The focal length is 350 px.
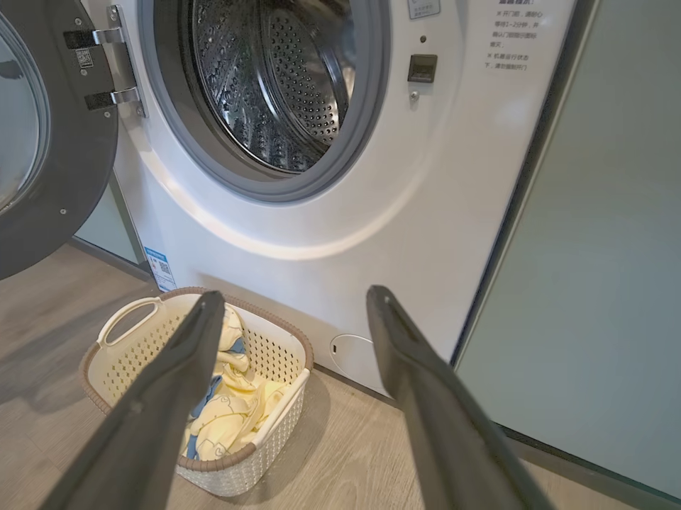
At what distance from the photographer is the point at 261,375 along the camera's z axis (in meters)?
0.55

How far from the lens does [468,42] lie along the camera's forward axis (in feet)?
0.86

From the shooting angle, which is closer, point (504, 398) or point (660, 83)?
point (660, 83)

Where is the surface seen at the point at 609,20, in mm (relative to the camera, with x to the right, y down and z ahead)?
(170, -148, 229)

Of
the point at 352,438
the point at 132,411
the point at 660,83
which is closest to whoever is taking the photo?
the point at 132,411

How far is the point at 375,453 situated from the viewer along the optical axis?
1.648 ft

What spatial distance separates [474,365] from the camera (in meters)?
0.43

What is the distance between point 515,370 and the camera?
1.349 ft

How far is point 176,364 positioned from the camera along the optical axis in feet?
0.23

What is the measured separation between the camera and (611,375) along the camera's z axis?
1.198 ft

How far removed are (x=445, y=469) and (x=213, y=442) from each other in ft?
1.39

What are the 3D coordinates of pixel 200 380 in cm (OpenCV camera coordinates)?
(-3.3, 2.9, 7.7)

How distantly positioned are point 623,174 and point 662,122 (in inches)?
1.58

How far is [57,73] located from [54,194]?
0.15m

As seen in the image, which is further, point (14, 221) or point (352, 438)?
point (352, 438)

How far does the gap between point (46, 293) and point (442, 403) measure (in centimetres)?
99.1

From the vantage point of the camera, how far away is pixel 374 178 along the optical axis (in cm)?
37.4

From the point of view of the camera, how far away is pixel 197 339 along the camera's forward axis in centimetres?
7.8

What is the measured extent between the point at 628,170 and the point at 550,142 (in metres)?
0.06

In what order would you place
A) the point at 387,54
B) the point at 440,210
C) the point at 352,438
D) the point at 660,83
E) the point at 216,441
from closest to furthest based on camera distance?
the point at 660,83
the point at 387,54
the point at 440,210
the point at 216,441
the point at 352,438

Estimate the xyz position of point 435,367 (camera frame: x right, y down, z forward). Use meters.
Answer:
(0.020, 0.024, 0.076)

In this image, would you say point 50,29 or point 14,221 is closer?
point 50,29

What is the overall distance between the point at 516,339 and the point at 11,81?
63.3 cm
